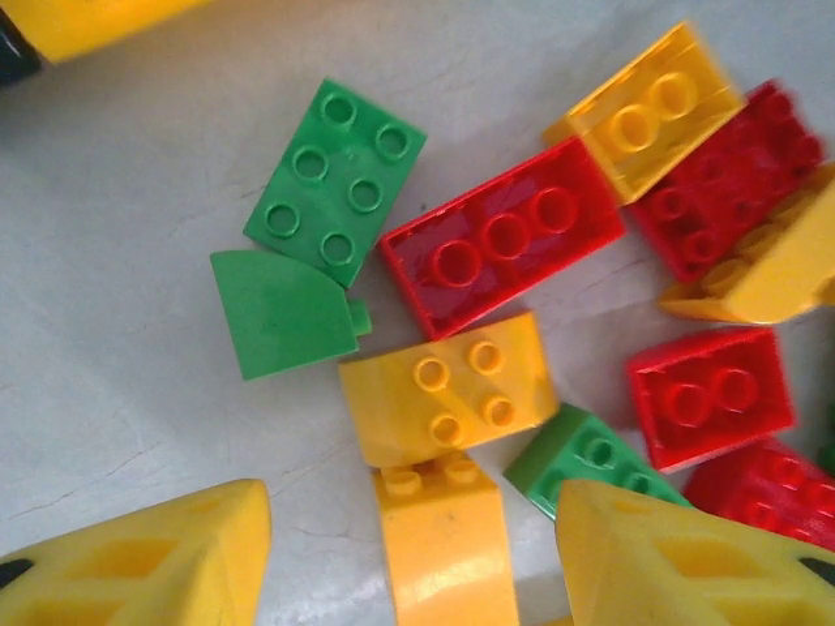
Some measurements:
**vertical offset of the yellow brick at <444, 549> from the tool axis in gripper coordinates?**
3.9 centimeters down

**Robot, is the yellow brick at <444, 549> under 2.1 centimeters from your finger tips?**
no

